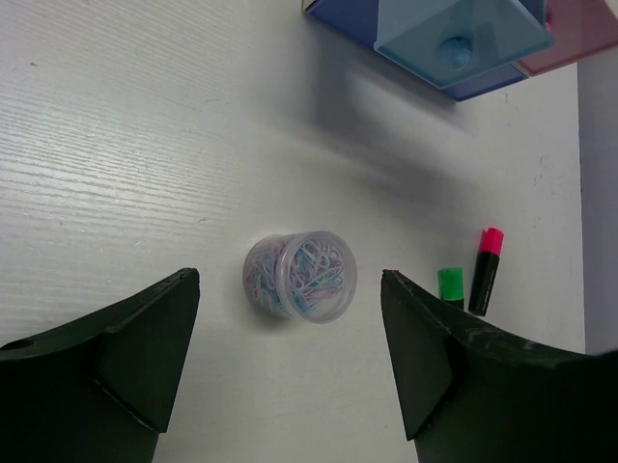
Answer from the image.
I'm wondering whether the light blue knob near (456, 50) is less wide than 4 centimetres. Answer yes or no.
Yes.
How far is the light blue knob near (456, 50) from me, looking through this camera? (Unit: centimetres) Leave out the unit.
22.4
